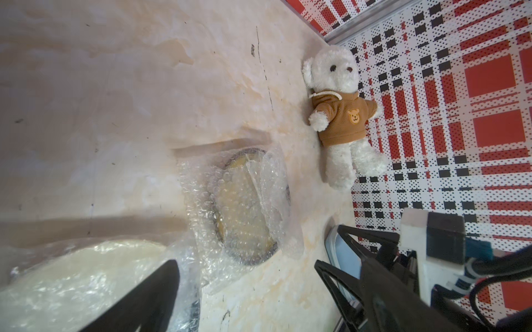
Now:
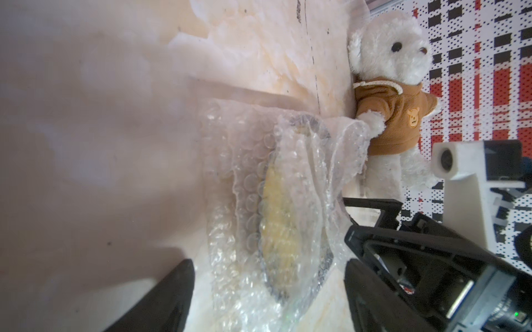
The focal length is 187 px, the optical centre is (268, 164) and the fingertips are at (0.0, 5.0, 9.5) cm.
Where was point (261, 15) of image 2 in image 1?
[224, 53]
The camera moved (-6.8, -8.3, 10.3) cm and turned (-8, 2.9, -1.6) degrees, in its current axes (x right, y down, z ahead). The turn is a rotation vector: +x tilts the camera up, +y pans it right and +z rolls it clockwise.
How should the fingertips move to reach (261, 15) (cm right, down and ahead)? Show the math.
Same point in image 1: (224, 53)
Lens distortion: small
Without the rotation = (224, 53) rotated by (8, -2.9, 1.6) degrees = (213, 11)
Shift in x = 213 − 261 = -48 px
Pixels from centre = 213 − 268 = -55 px
Depth = (focal length × move right − pixels from centre × move ahead) ÷ shift = (187 × (-6.8) − (-55) × 10.3) ÷ (-48) = (-1271.6 − (-566.5)) ÷ (-48) = -705.1 ÷ (-48) = 14.7 cm
Right of the camera ≈ -0.5 cm
Down from the camera ≈ -11.0 cm
Offset = (right, down, depth) − fingertips = (-0.5, -11.0, 14.7) − (0.0, 5.0, 9.5) = (-0.5, -16.0, 5.2) cm
Between the fingers? no
